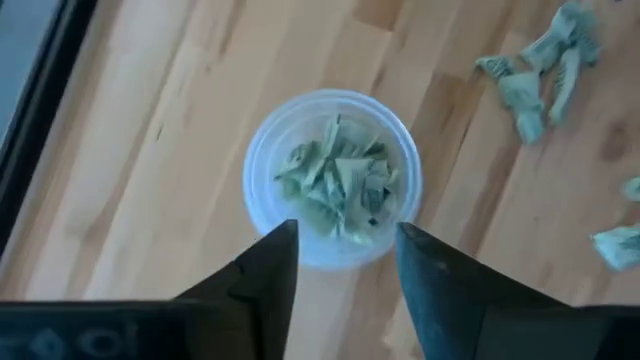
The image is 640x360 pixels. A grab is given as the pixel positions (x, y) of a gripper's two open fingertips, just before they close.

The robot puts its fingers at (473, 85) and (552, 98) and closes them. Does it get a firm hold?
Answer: No

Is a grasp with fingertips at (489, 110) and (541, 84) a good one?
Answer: Yes

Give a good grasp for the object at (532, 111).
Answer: [[477, 110], [547, 73]]

